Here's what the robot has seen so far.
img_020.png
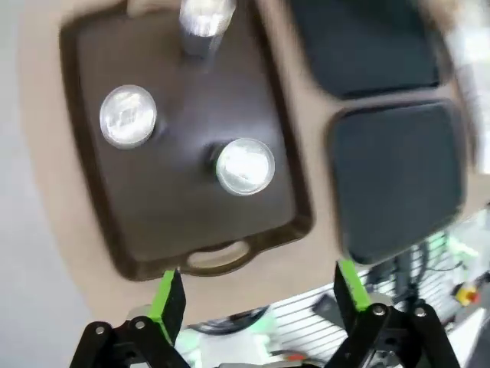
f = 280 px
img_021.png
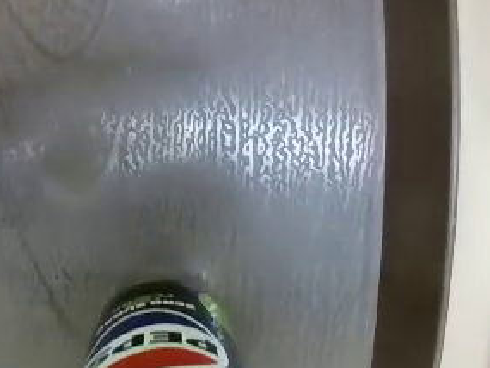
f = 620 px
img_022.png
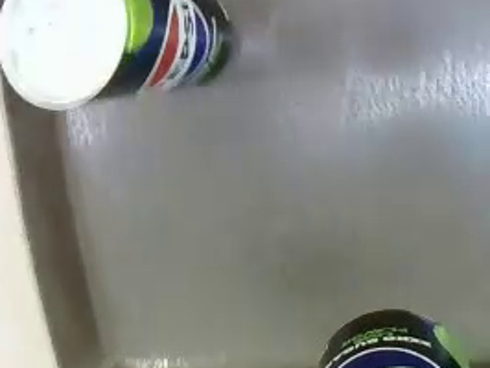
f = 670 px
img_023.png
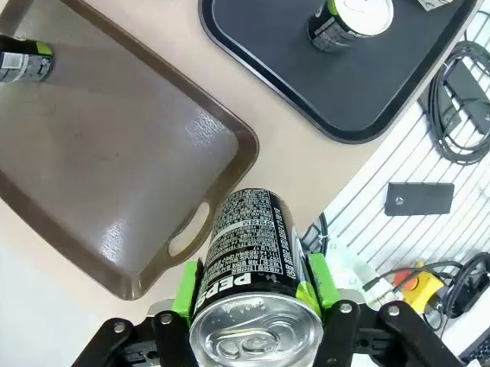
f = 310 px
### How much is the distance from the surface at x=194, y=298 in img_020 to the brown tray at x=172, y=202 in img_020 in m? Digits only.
0.152

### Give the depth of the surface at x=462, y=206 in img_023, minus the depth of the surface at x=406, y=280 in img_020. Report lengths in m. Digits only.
-0.113

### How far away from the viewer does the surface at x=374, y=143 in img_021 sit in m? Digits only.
0.229

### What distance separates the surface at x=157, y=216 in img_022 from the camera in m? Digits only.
0.356

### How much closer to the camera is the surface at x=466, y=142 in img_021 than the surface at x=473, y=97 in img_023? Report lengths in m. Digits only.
0.242

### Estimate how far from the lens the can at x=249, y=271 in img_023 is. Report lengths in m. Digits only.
0.114

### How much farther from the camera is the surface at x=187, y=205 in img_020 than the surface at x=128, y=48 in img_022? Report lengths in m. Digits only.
0.150

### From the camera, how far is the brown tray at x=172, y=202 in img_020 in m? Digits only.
0.363

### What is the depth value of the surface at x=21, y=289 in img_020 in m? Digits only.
0.371

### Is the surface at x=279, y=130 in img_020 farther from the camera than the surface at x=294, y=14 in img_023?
Yes

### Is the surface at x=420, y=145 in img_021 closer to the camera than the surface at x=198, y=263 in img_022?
Yes

